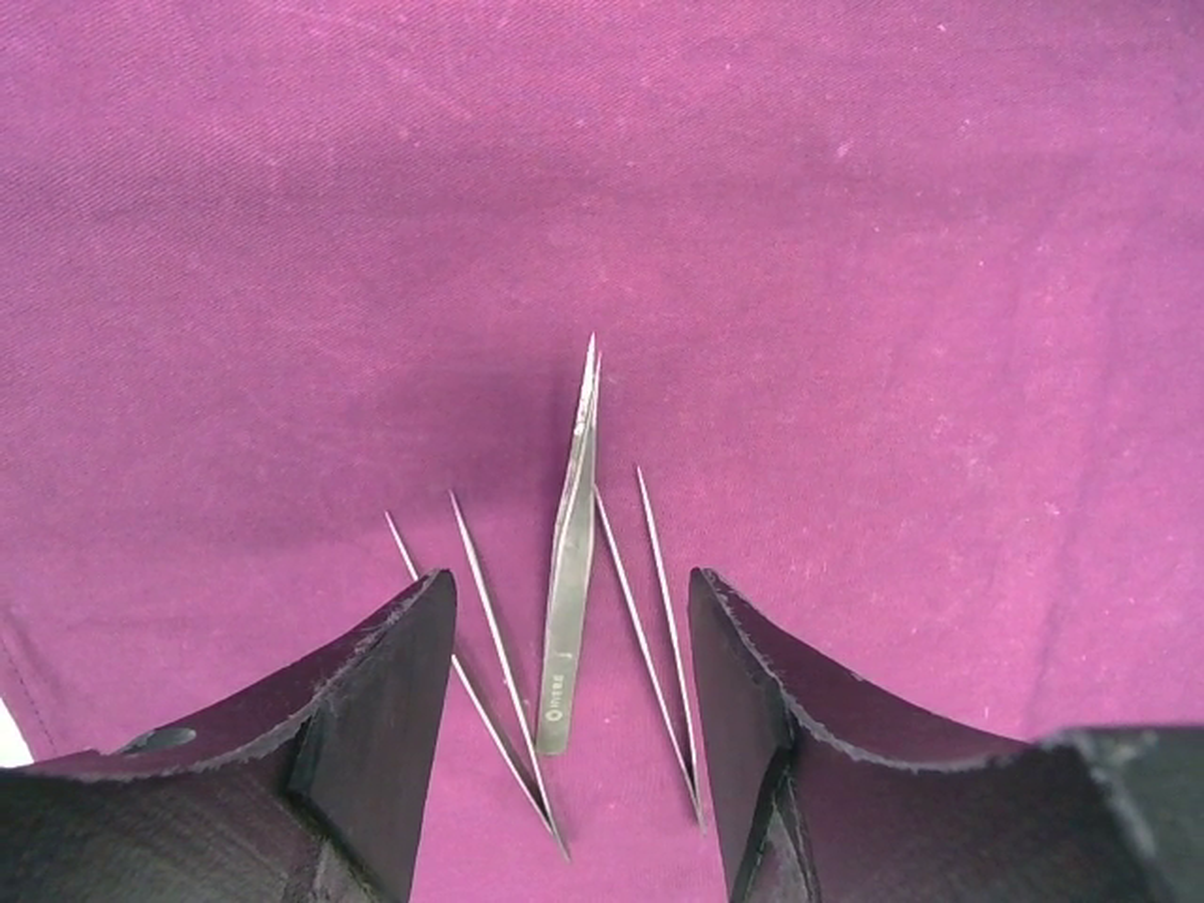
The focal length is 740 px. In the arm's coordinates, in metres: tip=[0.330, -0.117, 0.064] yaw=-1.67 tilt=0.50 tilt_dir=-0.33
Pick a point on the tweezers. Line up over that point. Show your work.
Tweezers: pixel (574, 518)
Where the gripper would land: (557, 485)
Gap right in the picture ≈ 0.004 m
Gap up in the picture ≈ -0.010 m
Picture right, in the arm's axes = (cos(yaw), sin(yaw)) = (cos(-1.67), sin(-1.67)) = (-0.099, -0.995)
Picture up, in the arm's axes = (-sin(yaw), cos(yaw)) = (0.995, -0.099)
Move = gap right * picture right + gap up * picture up = 0.004 * (-0.099, -0.995) + (-0.010) * (0.995, -0.099) = (-0.010, -0.003) m
Target = tip + move = (0.330, -0.117) + (-0.010, -0.003) = (0.320, -0.120) m
Length of the move = sqrt((-0.010)^2 + (-0.003)^2) = 0.010 m
Lined up before moving (within 0.02 m)? 0.010 < 0.02, so yes
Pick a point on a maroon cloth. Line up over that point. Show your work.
Maroon cloth: pixel (875, 249)
Where the gripper would land: (557, 485)
Gap right in the picture ≈ 0.080 m
Gap up in the picture ≈ 0.060 m
Picture right, in the arm's axes = (cos(yaw), sin(yaw)) = (cos(-1.67), sin(-1.67)) = (-0.099, -0.995)
Picture up, in the arm's axes = (-sin(yaw), cos(yaw)) = (0.995, -0.099)
Move = gap right * picture right + gap up * picture up = 0.080 * (-0.099, -0.995) + 0.060 * (0.995, -0.099) = (0.052, -0.086) m
Target = tip + move = (0.330, -0.117) + (0.052, -0.086) = (0.382, -0.203) m
Length of the move = sqrt(0.052^2 + (-0.086)^2) = 0.100 m
Lined up before moving (within 0.02 m)? 0.100 >= 0.02, so no
